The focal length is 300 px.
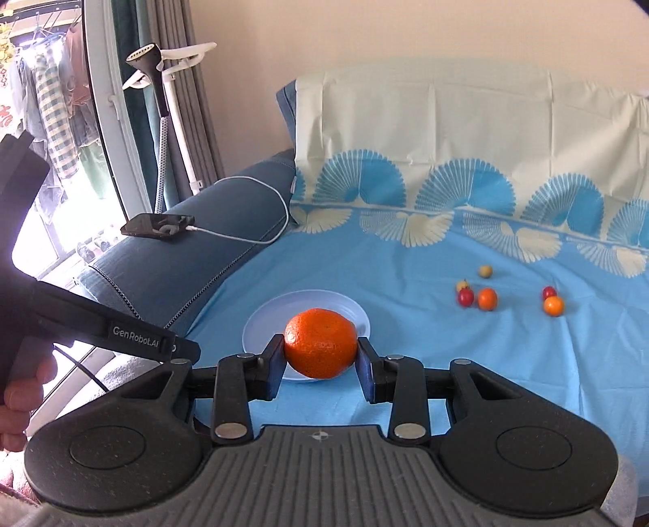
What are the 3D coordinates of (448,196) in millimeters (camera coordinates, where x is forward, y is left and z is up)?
(713, -322, 192)

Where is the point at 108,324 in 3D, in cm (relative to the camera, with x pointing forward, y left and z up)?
(11.4, 9.8, -2.4)

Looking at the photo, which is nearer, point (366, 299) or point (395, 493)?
point (395, 493)

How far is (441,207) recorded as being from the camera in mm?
727

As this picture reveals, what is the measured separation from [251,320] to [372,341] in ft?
0.649

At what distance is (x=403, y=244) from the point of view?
66.2cm

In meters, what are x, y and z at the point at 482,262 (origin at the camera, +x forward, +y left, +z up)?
(0.573, -0.335, 0.020)

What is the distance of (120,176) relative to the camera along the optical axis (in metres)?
1.016

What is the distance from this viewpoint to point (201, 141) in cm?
106.2

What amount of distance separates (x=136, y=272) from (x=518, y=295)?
67.1cm

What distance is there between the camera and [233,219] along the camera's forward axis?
0.634 m

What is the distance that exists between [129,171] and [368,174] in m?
0.975

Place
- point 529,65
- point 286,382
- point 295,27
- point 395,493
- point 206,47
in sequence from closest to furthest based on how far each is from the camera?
point 395,493 < point 286,382 < point 529,65 < point 206,47 < point 295,27

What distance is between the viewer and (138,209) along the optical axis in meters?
1.123

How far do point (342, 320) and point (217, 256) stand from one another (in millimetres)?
506

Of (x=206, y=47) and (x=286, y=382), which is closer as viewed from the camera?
(x=286, y=382)

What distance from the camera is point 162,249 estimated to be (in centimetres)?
48.6

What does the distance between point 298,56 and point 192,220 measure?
698mm

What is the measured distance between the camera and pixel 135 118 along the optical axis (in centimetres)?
86.6

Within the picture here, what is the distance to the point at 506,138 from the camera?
600mm

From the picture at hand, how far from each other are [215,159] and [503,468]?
1.319 meters

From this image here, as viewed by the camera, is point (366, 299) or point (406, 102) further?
point (406, 102)

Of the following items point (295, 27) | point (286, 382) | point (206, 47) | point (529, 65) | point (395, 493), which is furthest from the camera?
point (295, 27)
